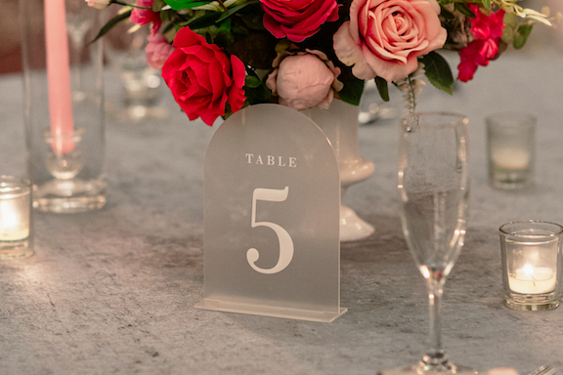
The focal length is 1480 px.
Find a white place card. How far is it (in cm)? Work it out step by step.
Location: (271, 218)
Edges: (265, 104), (277, 315)
Apparent size = sqrt((277 - 265)**2 + (315 - 104)**2) = 211 px
Actual size ~ 18.5 cm
Depth = focal length * actual size / apparent size = 1480 * 18.5 / 211 = 129.8 cm
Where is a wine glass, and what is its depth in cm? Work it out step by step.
Location: (433, 209)
Edges: (433, 113), (435, 371)
Apparent size = sqrt((435 - 433)**2 + (371 - 113)**2) = 258 px
Actual size ~ 18.9 cm
Depth = focal length * actual size / apparent size = 1480 * 18.9 / 258 = 108.4 cm
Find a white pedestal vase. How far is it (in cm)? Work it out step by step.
Location: (346, 161)
Edges: (335, 100), (359, 239)
Apparent size = sqrt((359 - 335)**2 + (239 - 100)**2) = 141 px
Actual size ~ 13.6 cm
Depth = focal length * actual size / apparent size = 1480 * 13.6 / 141 = 142.8 cm
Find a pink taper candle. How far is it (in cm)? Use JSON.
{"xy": [57, 39], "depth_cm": 154.7}
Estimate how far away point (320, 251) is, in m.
1.283
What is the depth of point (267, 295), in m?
1.308
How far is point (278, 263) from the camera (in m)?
1.300
